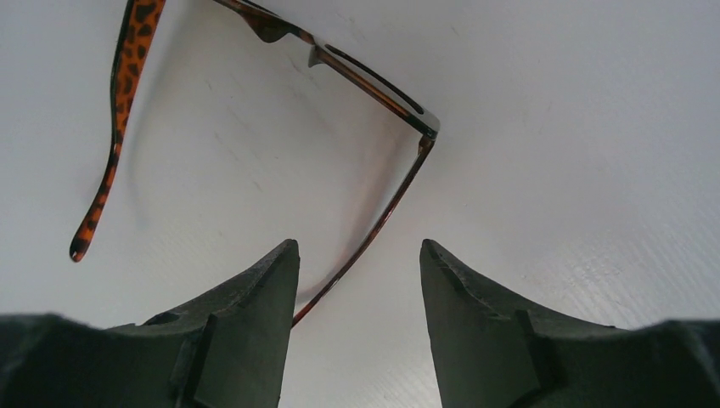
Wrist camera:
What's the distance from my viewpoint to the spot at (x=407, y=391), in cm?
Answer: 20.6
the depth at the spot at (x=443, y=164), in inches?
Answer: 7.2
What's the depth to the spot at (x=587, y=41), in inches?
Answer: 6.5
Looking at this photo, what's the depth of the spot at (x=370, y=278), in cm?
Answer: 19.7
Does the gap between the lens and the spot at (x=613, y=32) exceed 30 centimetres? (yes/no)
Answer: No.
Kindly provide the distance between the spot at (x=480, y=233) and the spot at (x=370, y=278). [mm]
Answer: 62
